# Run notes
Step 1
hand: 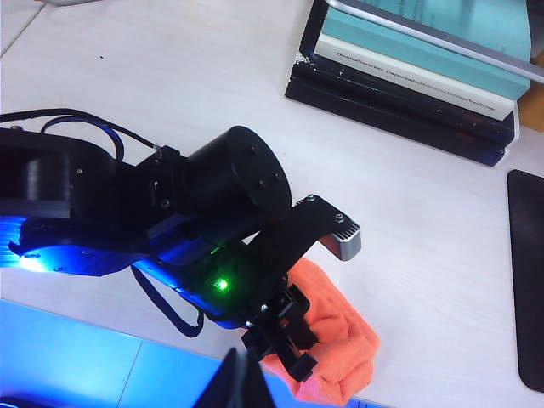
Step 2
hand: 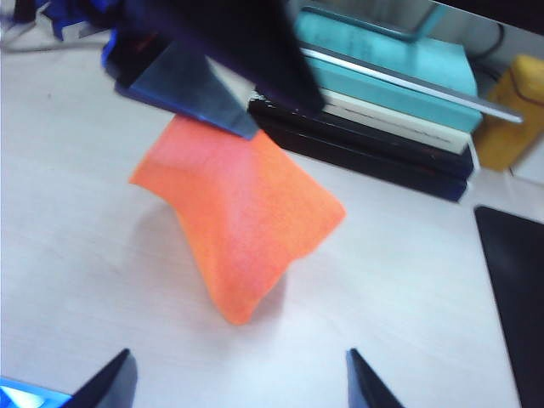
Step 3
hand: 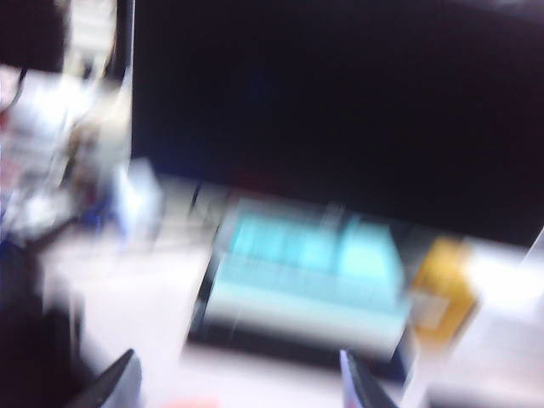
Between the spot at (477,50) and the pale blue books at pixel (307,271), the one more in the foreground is the spot at (477,50).
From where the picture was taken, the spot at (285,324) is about five hundred eight millimetres away.
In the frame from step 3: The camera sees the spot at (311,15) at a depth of four hundred one millimetres.
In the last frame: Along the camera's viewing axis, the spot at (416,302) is five hundred seventy-four millimetres out.
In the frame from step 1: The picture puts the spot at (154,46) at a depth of four hundred ninety-four millimetres.
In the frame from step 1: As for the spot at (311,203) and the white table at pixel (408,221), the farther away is the white table at pixel (408,221).
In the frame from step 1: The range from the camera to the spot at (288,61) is five hundred twenty-eight millimetres.
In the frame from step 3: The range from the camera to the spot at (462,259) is five hundred seventy-nine millimetres.
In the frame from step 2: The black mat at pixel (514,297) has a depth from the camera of four hundred sixteen millimetres.
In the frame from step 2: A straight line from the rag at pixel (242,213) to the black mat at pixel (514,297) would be three hundred thirty-one millimetres long.
